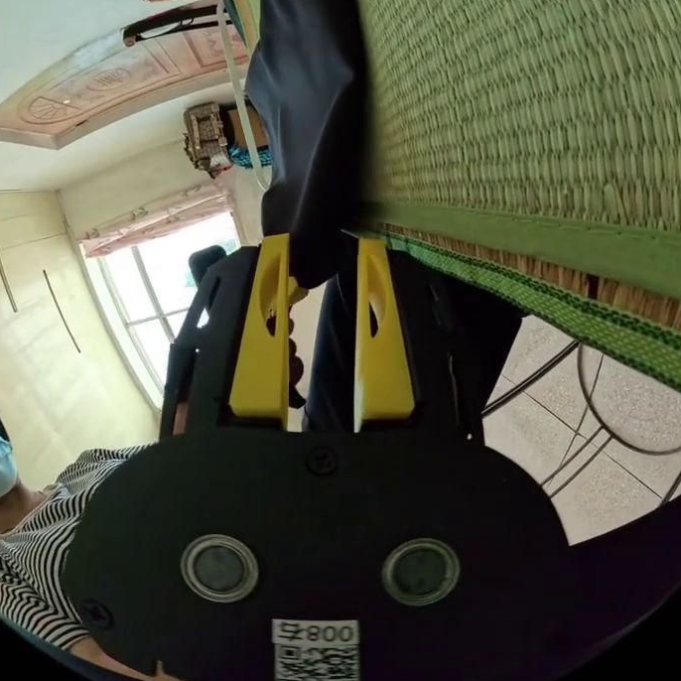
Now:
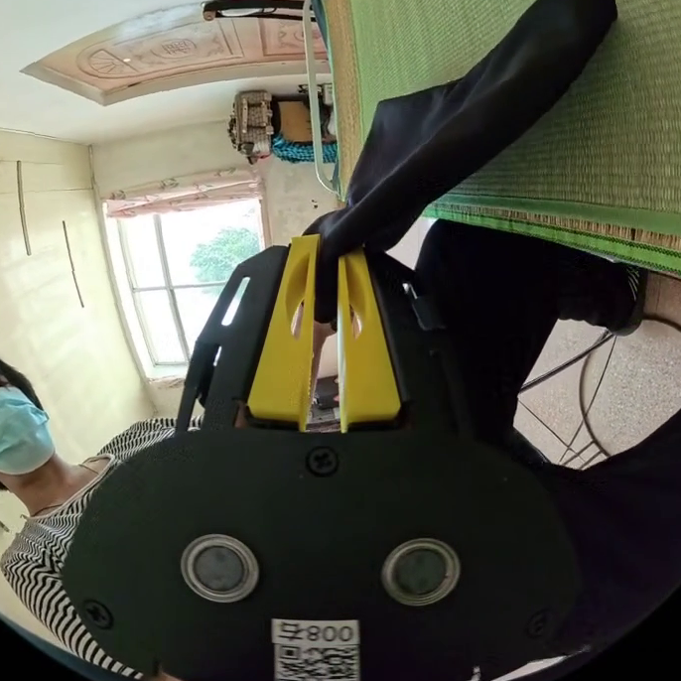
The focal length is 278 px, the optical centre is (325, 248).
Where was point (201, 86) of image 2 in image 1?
[146, 112]
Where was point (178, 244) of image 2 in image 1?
[160, 272]
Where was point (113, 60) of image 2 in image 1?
[53, 104]
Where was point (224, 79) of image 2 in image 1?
[169, 99]
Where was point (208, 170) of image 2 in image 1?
[175, 192]
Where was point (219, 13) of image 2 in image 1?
[139, 36]
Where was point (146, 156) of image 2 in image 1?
[111, 190]
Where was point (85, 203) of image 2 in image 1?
[62, 247]
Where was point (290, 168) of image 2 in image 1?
[255, 175]
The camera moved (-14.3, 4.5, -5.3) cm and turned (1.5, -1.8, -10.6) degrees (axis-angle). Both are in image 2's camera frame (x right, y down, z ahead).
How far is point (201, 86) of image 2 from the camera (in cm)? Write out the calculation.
Match in image 1: (146, 112)
Lens distortion: too large to triangulate
Estimated depth: about 210.8 cm
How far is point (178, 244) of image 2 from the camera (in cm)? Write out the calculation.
Match in image 1: (160, 272)
Lens distortion: too large to triangulate
Estimated depth: about 355.8 cm
